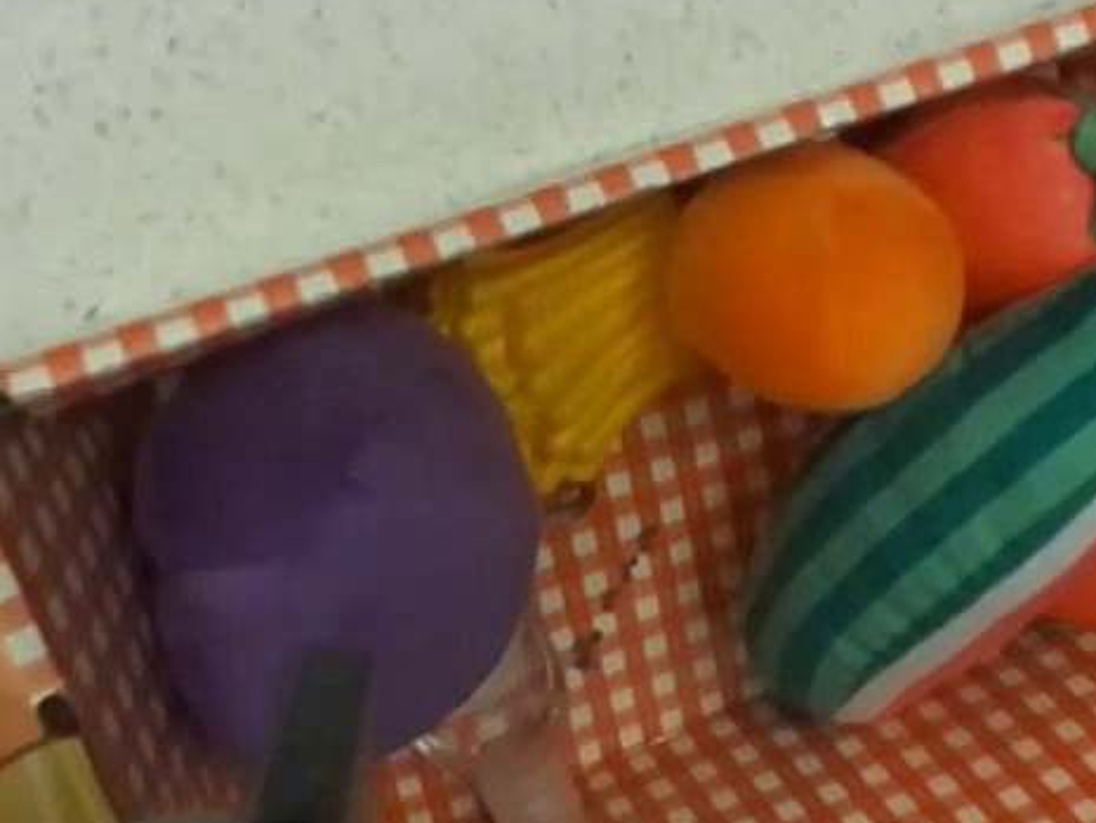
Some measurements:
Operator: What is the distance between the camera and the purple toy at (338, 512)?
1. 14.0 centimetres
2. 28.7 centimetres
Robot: 2
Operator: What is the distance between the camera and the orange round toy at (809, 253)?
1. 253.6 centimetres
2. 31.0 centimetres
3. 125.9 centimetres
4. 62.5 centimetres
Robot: 2
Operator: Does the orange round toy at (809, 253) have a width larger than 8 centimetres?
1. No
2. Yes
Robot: 1
